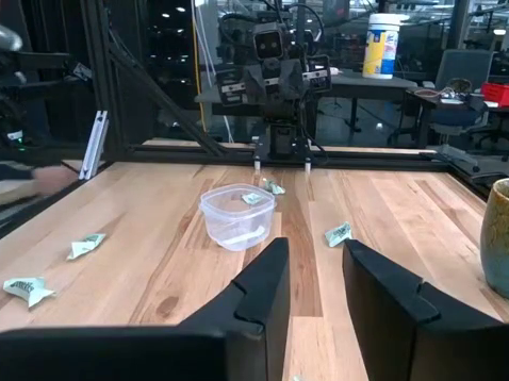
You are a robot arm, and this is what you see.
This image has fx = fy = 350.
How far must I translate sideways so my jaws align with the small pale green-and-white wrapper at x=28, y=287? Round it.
The horizontal offset in the image from the tool tip to the small pale green-and-white wrapper at x=28, y=287 is 0.27 meters to the left.
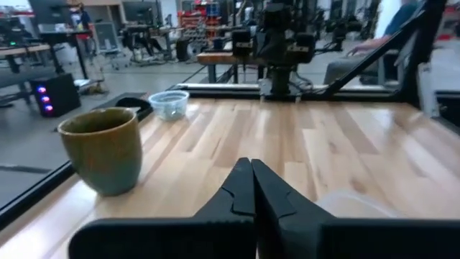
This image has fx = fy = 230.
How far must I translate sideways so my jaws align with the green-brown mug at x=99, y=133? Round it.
The horizontal offset in the image from the tool tip to the green-brown mug at x=99, y=133 is 0.17 meters to the left.
